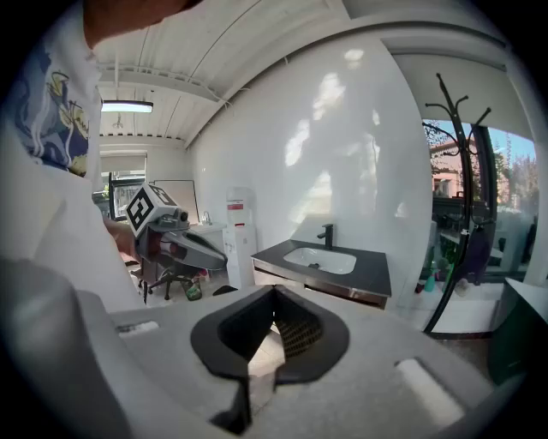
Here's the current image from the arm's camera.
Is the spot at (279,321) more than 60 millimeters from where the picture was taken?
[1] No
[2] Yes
[2] Yes
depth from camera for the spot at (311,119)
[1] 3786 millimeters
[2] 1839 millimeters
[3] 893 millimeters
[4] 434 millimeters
[3] 893 millimeters
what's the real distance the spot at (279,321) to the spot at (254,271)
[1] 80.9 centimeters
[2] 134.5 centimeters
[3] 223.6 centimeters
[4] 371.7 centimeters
[1] 80.9 centimeters
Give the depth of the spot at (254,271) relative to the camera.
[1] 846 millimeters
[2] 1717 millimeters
[1] 846 millimeters
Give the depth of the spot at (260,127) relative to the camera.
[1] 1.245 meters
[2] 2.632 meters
[1] 1.245 meters
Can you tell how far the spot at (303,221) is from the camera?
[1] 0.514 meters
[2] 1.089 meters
[2] 1.089 meters
